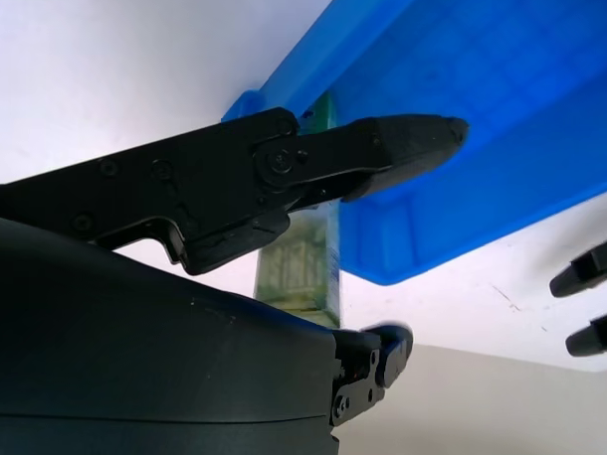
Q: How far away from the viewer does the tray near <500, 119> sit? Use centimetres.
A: 24.9
